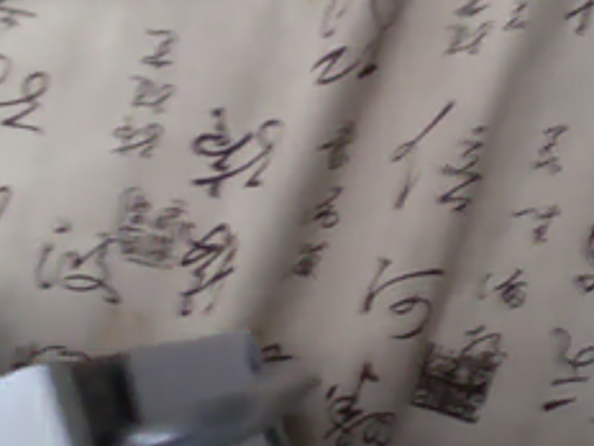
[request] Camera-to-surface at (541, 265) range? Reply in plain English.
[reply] 48.6 cm or so.
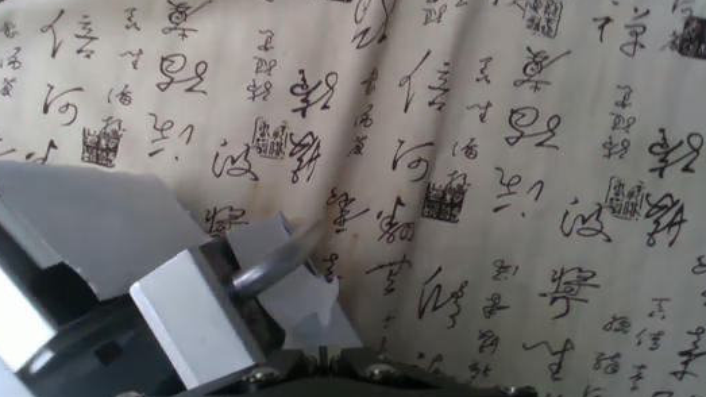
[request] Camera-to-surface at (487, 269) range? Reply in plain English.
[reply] 49.3 cm or so.
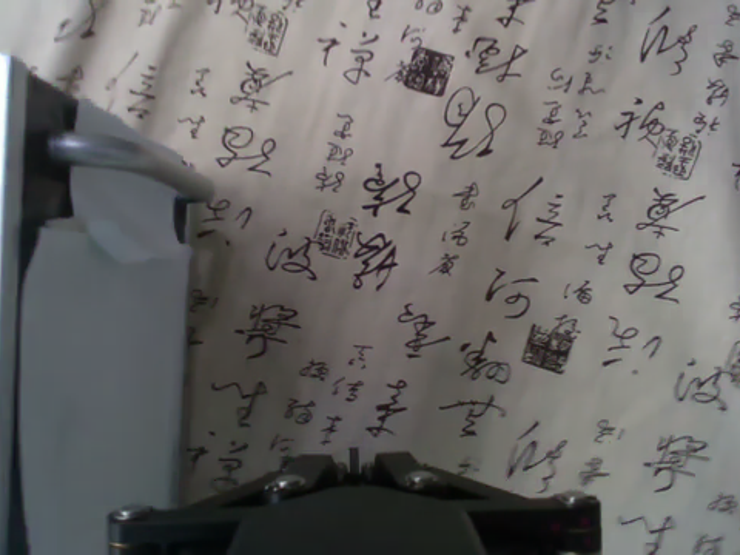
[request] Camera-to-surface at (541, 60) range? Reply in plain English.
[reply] 50.3 cm or so.
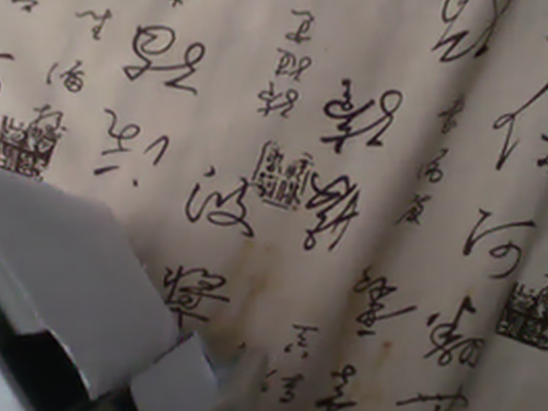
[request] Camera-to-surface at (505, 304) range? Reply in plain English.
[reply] 49.2 cm or so.
